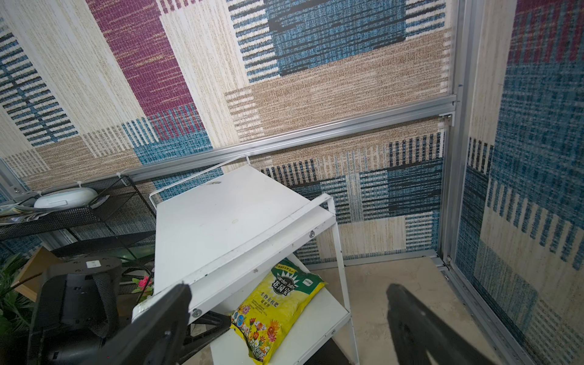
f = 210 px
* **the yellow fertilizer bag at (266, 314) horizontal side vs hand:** Left
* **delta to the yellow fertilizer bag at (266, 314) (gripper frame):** Left 39 mm, down 248 mm, forward 148 mm
